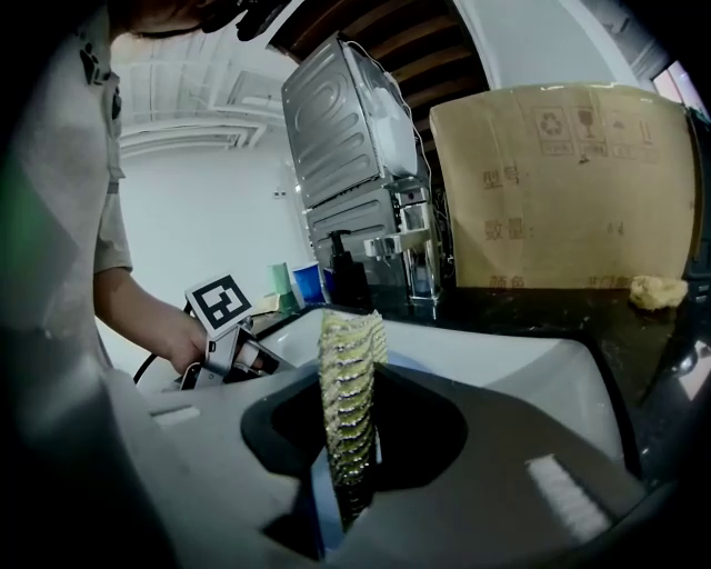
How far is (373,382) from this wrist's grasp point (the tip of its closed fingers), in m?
0.026

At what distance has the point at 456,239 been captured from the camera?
25.7 cm

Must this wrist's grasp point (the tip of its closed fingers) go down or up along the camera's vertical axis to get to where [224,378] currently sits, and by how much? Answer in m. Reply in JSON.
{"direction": "down", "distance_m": 0.059}

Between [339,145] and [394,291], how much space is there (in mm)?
631

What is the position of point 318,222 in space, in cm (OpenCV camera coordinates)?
(-20.5, -28.2, 79.6)

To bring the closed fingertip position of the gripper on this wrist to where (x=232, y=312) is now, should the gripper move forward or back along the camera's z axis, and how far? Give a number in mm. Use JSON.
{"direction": "forward", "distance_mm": 52}

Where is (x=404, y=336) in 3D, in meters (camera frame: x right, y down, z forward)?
(0.070, 0.088, 0.248)

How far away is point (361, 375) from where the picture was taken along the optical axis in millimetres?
77

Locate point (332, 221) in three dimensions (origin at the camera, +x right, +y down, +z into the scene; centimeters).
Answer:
(-12.2, -26.4, 73.5)

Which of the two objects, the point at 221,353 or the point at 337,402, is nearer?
the point at 337,402

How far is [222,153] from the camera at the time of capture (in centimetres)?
143.3

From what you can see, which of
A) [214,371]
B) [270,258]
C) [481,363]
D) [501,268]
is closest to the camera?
[214,371]

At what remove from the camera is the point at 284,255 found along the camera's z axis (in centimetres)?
216.8

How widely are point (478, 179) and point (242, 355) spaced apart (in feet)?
1.271

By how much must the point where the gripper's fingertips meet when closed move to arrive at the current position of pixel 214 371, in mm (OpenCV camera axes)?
(-148, 46, 27)

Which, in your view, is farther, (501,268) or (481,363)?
(501,268)

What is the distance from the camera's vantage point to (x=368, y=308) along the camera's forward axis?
0.288m

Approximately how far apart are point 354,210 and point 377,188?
129 millimetres

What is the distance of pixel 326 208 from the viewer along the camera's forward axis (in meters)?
0.732

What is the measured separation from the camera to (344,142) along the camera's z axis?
550 mm

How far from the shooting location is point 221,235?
5.141 ft

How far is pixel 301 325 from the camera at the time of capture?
13.06 inches

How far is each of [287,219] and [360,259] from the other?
1939 millimetres

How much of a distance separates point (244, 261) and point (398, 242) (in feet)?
7.085

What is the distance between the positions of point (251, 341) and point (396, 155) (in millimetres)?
682

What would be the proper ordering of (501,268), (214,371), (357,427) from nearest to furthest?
(357,427)
(214,371)
(501,268)
